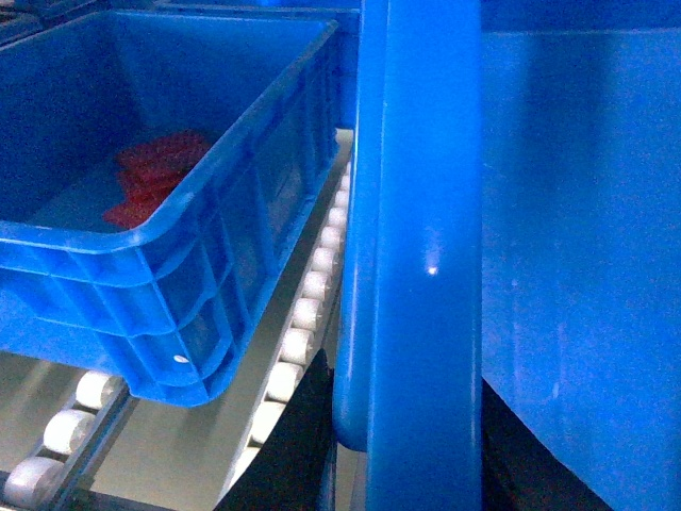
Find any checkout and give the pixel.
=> checkout not visible
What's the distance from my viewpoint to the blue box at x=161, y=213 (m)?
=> approx. 0.22m
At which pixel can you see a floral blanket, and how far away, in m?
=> not in this picture
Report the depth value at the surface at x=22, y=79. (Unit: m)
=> approx. 0.46m
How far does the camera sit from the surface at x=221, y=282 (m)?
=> approx. 0.28m
